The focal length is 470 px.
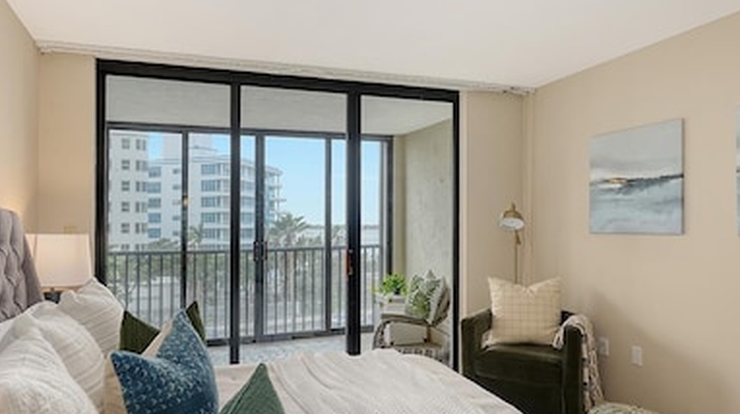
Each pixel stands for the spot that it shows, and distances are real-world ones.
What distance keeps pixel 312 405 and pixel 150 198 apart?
7.81 feet

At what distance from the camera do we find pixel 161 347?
1333 mm

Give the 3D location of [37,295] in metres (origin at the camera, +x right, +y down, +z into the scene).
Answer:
(-1.55, 0.41, 2.12)

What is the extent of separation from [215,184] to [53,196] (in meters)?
1.06

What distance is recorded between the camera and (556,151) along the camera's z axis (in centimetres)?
401

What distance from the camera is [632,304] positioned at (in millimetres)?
3306

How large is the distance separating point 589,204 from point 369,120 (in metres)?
1.86

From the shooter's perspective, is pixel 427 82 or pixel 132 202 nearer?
pixel 132 202

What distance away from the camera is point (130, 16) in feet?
8.62

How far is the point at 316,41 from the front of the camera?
3.04m

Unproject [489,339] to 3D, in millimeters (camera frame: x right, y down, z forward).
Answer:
(846, 957, 3381)

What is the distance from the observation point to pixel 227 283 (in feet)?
11.6

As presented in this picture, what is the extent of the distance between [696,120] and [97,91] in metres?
3.89

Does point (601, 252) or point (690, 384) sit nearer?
point (690, 384)

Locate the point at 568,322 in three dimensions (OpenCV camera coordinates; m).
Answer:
(1.31, 0.77, 3.15)

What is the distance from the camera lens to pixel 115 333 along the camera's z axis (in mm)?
1723

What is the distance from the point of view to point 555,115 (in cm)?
406

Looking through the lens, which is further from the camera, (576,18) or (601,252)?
(601,252)

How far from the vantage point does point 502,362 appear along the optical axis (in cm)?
314

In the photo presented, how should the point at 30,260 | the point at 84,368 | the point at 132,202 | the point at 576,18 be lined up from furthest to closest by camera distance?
the point at 132,202
the point at 576,18
the point at 30,260
the point at 84,368

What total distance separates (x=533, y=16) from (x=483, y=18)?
0.28m

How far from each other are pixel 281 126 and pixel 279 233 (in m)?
0.85

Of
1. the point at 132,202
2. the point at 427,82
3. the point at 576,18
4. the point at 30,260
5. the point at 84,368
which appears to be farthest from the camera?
the point at 427,82
